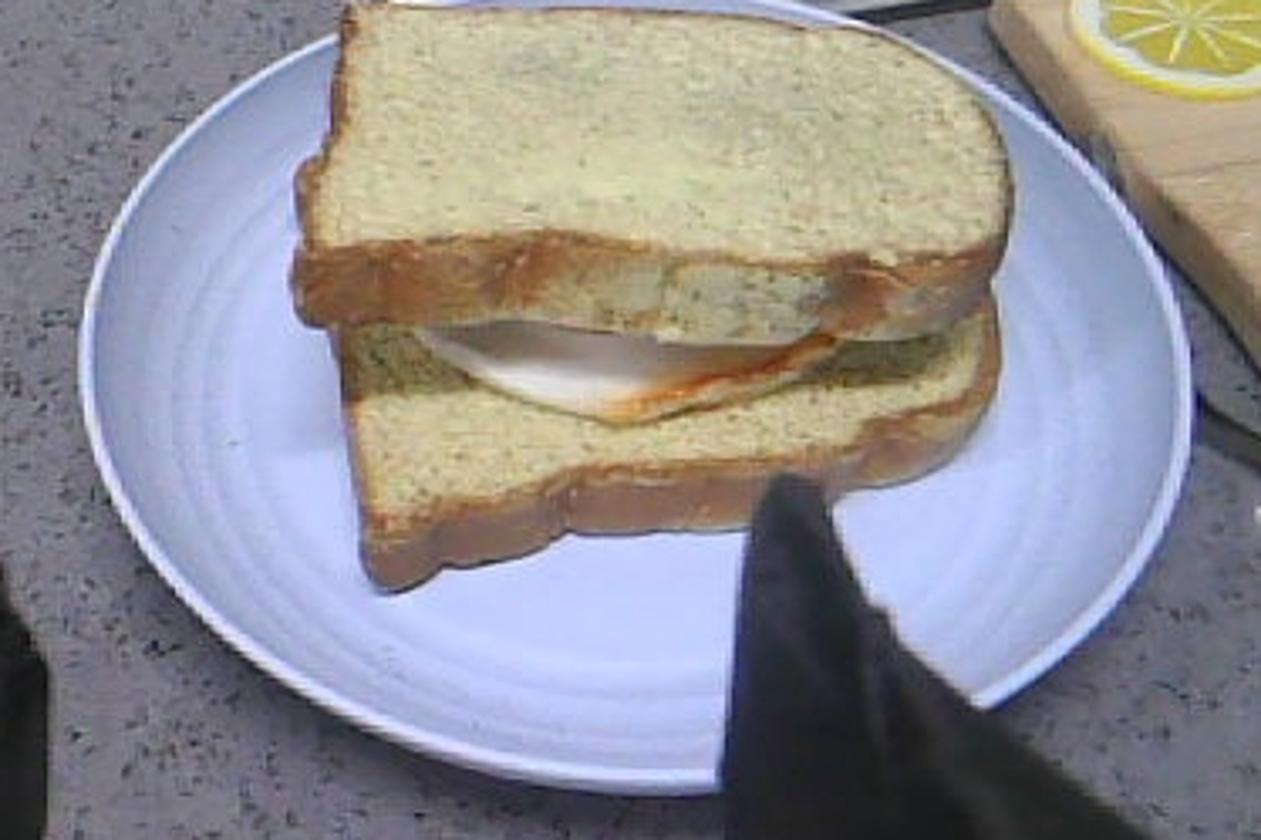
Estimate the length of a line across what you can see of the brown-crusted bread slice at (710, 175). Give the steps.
Physical size ~ 13.8 cm
Edges: (312, 160), (1009, 187)
Size in pixels = sqrt((1009 - 312)**2 + (187 - 160)**2) = 698 px
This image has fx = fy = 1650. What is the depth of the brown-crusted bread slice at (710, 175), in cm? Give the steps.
Distance from the camera = focal length * physical size / size in pixels = 1650 * 13.8 / 698 = 32.6 cm
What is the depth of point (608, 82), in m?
0.36
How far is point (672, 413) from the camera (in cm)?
32.9
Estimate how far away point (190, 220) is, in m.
0.39
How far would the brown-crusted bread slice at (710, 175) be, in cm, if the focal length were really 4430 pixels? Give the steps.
Distance from the camera = focal length * physical size / size in pixels = 4430 * 13.8 / 698 = 87.6 cm
